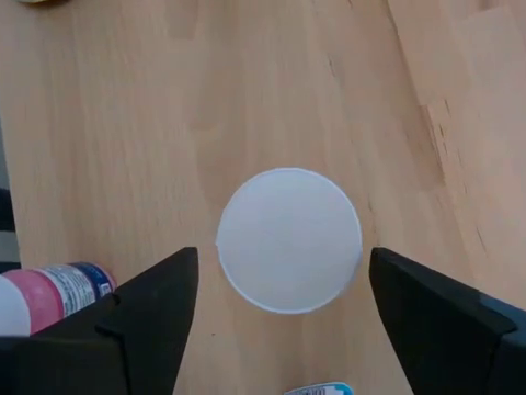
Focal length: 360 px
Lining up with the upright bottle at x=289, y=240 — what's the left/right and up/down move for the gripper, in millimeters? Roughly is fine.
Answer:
Left by 0 mm, then up by 7 mm
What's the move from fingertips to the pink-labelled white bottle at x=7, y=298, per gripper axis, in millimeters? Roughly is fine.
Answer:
Left by 96 mm, then down by 18 mm, then forward by 5 mm
